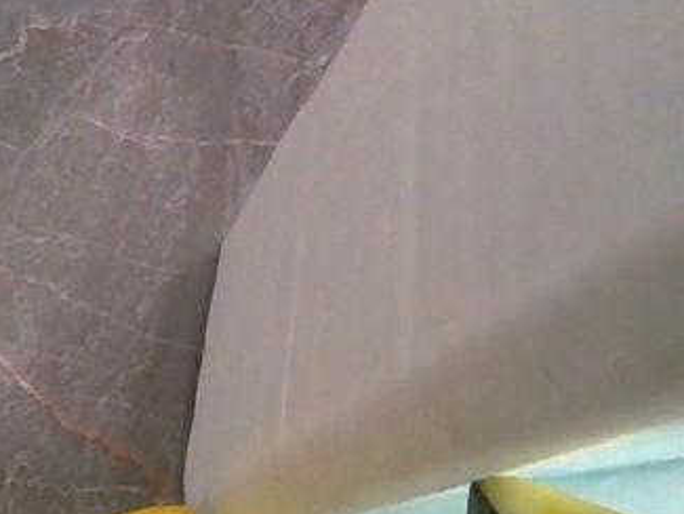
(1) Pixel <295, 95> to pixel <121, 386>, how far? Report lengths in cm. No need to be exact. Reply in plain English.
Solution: In the real scene, pixel <295, 95> and pixel <121, 386> are separated by 6 cm, point to point.
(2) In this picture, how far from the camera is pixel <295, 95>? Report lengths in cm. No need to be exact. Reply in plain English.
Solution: Looking through the camera, pixel <295, 95> is about 14 cm away.
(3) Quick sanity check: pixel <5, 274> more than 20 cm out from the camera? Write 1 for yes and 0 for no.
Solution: 0
